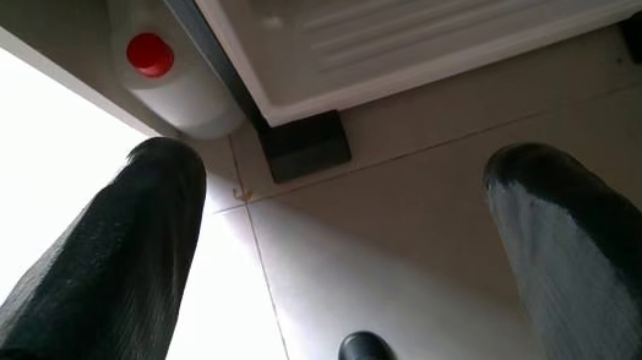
The red cap at column 159, row 63 has a width of 43 mm.
The picture puts the red cap at column 159, row 63 at a depth of 481 mm.
